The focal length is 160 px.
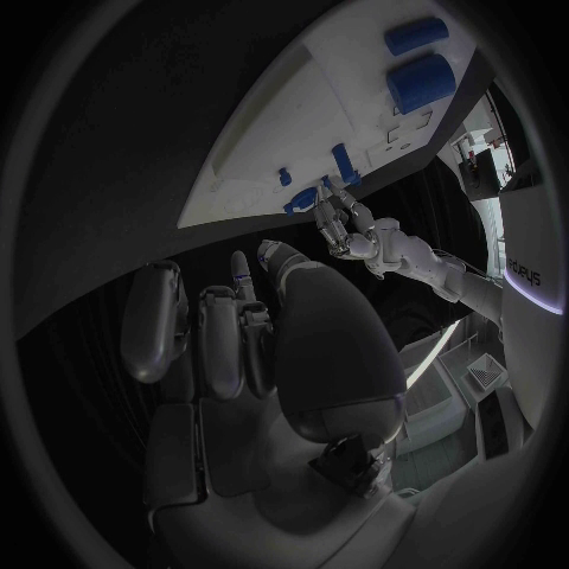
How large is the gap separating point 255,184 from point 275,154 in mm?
71

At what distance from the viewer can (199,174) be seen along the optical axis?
12.8cm

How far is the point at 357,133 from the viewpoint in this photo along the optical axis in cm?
15.7

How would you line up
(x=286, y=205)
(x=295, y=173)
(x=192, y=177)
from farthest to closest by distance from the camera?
(x=286, y=205)
(x=295, y=173)
(x=192, y=177)

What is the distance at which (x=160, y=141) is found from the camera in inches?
2.98

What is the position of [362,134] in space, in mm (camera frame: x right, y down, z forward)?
(109, -162, 162)

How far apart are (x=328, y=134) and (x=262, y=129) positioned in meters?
0.076

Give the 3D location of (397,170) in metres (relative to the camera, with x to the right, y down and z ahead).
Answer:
(0.390, -0.306, 0.395)

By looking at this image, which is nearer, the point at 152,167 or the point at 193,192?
the point at 152,167

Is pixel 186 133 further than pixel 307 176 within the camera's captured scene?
No

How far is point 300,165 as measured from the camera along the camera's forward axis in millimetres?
169

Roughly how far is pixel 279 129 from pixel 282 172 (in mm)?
60

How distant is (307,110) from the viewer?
3.55 inches

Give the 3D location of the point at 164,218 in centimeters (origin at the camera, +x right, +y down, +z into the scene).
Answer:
(-14.1, -6.4, 15.7)

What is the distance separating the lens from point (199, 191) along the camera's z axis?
0.475ft

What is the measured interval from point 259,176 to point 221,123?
2.52 inches

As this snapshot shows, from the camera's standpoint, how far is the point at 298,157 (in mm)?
149

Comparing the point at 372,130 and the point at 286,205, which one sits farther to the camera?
the point at 286,205

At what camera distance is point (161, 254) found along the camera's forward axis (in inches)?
9.17

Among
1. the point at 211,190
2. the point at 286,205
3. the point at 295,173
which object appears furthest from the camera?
the point at 286,205

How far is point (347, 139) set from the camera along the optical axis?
0.146 m

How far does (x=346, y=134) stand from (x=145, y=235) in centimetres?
25.9

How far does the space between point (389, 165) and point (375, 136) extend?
235 mm
